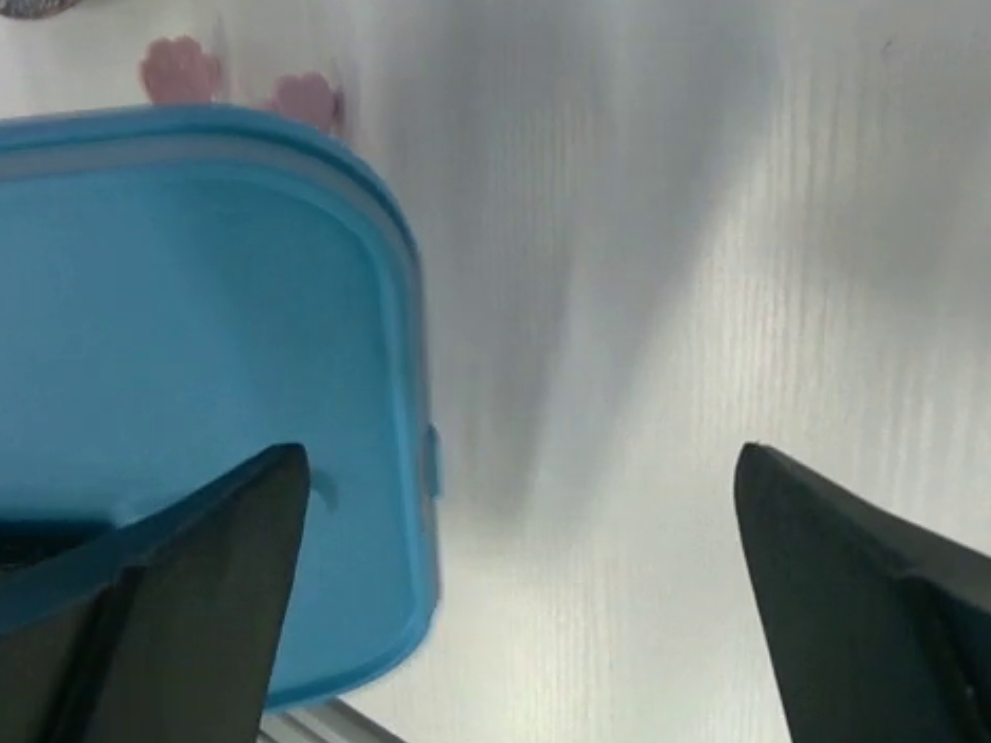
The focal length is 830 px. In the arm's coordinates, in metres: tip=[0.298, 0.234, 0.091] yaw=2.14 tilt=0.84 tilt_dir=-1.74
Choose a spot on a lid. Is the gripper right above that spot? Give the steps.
Lid: at (121, 347)
Going straight down, the gripper lands at: (722, 348)
Error right in the image ≈ -0.057 m
Error up in the image ≈ 0.021 m
Image right, in the arm's axes = (cos(yaw), sin(yaw)) = (cos(2.14), sin(2.14)) = (-0.539, 0.842)
Image up, in the arm's axes = (-sin(yaw), cos(yaw)) = (-0.842, -0.539)
Move = error right * image right + error up * image up = -0.057 * (-0.539, 0.842) + 0.021 * (-0.842, -0.539) = (0.013, -0.059) m
Target = tip + move = (0.298, 0.234) + (0.013, -0.059) = (0.311, 0.175) m
Length of the move = sqrt(0.013^2 + (-0.059)^2) = 0.060 m
Lined up (within 0.02 m)? 0.060 >= 0.02, so no
